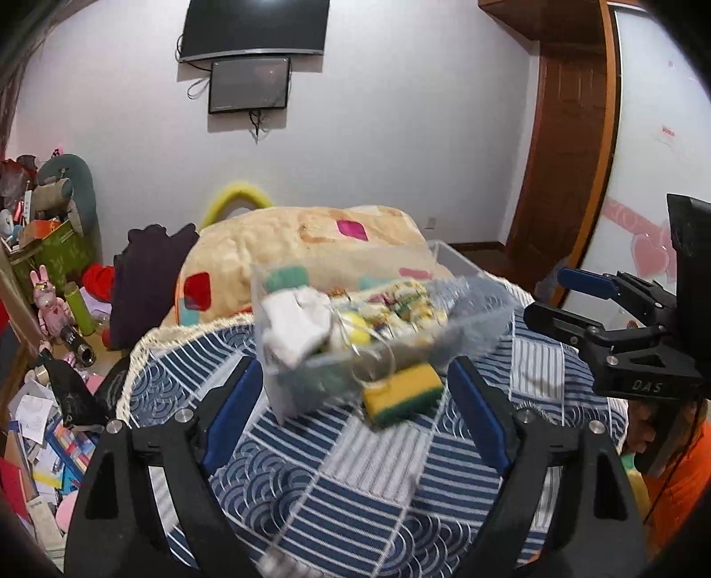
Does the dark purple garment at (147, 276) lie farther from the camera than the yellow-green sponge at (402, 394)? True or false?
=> true
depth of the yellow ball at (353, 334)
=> It's roughly 218 millimetres from the lens.
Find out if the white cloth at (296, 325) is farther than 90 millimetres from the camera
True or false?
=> true
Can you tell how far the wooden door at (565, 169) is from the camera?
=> The depth is 1439 millimetres.
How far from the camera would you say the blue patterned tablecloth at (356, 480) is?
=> Approximately 173 millimetres.
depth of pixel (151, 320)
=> Somewhere near 493 millimetres.
